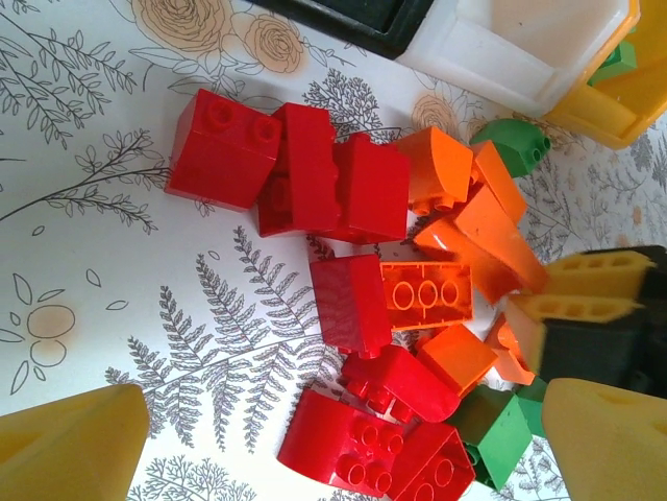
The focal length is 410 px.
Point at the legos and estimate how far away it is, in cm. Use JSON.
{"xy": [354, 303], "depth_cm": 16.3}
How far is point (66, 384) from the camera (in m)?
0.13
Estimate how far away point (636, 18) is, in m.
0.22
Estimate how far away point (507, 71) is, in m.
0.22
